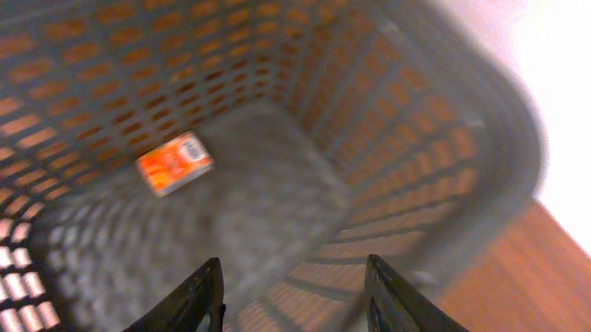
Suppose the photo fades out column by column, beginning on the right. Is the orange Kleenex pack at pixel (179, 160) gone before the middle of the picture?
no
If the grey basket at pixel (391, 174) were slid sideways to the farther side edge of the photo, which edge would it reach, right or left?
left
